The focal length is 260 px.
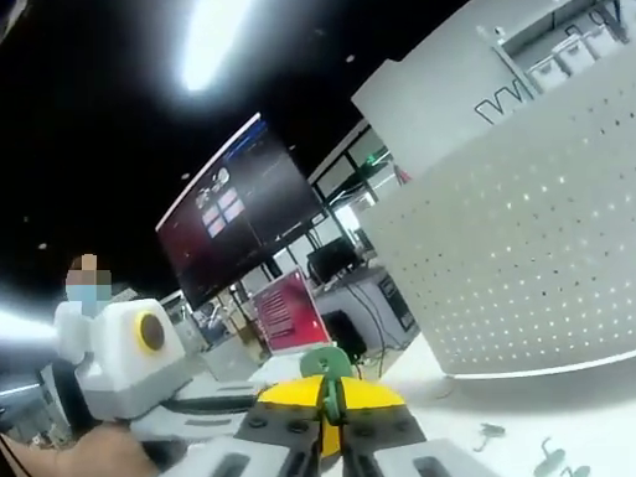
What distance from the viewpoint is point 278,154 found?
2.107 feet

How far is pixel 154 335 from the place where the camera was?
12.6 centimetres

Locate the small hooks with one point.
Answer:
[548, 463]

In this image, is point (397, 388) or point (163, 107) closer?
point (397, 388)

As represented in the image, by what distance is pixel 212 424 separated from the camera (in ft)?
0.321

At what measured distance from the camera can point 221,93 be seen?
199.9cm

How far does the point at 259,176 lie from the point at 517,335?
664 mm

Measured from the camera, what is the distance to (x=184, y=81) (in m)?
1.615

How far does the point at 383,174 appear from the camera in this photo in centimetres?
394.7

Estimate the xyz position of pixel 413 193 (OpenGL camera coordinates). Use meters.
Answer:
(0.134, 0.064, -0.350)

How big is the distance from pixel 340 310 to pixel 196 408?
2.734 meters

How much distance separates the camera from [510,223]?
10.08 inches

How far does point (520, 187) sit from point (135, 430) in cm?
39.1

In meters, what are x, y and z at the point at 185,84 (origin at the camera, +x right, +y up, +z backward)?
(-1.074, 1.256, -1.657)

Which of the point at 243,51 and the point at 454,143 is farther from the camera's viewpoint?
the point at 454,143

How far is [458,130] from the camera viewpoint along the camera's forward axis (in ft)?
7.419

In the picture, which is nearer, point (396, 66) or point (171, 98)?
point (171, 98)

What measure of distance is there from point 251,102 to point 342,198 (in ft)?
9.148
